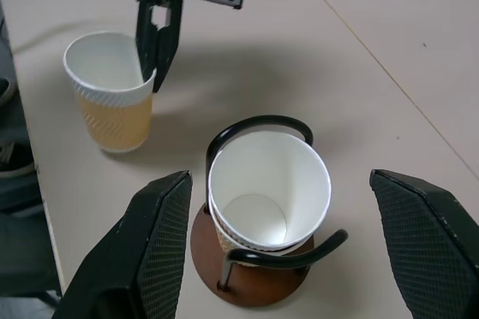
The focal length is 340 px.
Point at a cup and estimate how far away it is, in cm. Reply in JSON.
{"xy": [100, 60], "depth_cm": 27.9}
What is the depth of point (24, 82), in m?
0.36
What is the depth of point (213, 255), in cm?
28.2
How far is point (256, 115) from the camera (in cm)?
36.2
